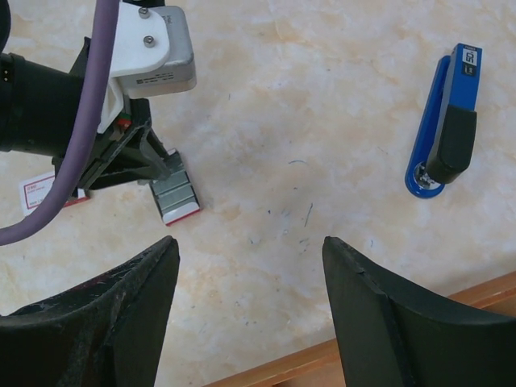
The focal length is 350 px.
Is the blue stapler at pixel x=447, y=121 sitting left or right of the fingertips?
right
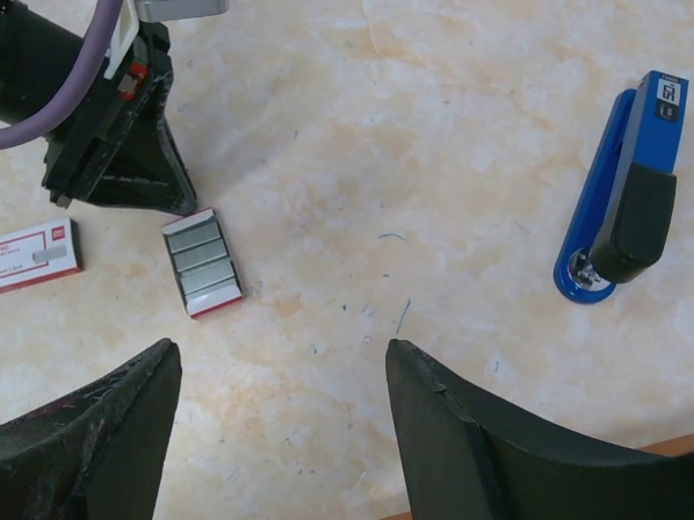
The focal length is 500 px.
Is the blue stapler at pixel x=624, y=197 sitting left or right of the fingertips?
right
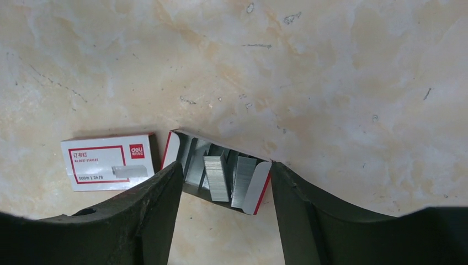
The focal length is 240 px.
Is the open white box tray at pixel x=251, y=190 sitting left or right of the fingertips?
right
